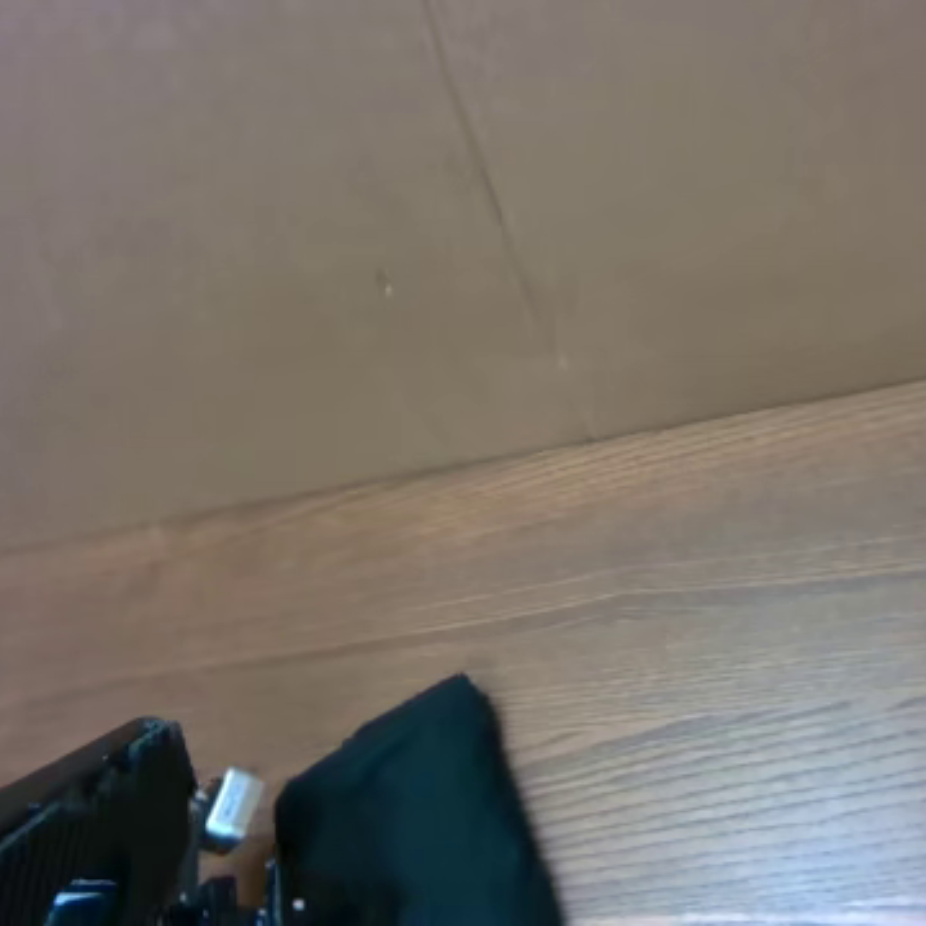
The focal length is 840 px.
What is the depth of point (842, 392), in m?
0.697
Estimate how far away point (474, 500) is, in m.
0.743
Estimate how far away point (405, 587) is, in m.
0.708
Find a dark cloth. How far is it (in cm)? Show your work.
Position in the image: (410, 850)
Edge pixels: (282, 874), (518, 795)
Size in pixels = √((518 - 282)² + (874 - 795)²) = 249 px
Real size ≈ 17.3 cm
Distance = focal length · real size / size in pixels = 840 · 17.3 / 249 = 58.4 cm
